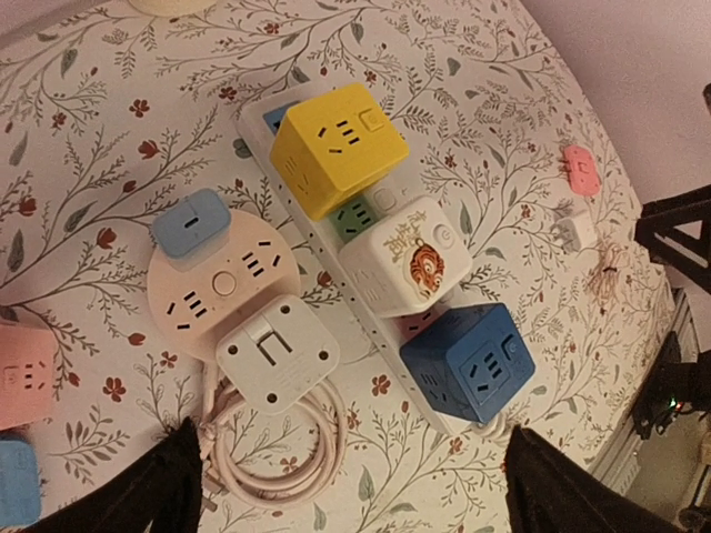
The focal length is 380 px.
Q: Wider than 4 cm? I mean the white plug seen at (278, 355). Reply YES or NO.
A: YES
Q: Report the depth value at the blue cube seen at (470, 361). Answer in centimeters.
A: 21.4 cm
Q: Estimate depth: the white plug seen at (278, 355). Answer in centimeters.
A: 21.3 cm
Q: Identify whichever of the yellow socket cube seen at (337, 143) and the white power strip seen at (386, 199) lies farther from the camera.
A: the white power strip
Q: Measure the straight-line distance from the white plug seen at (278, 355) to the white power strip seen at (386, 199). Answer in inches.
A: 5.5 in
